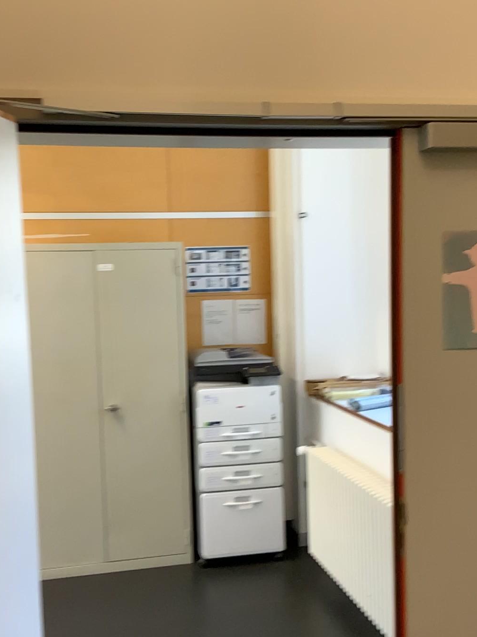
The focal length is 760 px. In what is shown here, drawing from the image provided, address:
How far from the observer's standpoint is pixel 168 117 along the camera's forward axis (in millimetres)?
1767

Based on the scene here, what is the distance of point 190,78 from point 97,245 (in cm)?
276

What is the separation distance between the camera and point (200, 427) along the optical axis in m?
4.31

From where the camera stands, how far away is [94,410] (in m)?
4.31

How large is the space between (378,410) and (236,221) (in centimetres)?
170

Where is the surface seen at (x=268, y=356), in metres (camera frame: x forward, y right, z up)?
(4.98, 0.20, -0.25)

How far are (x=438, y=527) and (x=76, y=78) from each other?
1.41m

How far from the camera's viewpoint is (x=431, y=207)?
1906 millimetres

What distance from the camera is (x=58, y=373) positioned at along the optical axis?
4.26 metres

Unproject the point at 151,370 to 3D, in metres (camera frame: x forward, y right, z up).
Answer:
(4.37, -0.50, -0.30)

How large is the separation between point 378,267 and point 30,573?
3509 millimetres

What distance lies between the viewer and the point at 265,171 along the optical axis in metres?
4.97

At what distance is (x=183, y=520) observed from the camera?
4.46 m

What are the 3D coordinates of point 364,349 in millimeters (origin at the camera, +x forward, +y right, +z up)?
(4684, 776, -190)

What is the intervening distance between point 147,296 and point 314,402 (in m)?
1.16

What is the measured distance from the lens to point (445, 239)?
6.26 feet

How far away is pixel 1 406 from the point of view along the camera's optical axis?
4.86ft

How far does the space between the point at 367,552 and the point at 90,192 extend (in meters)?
2.72
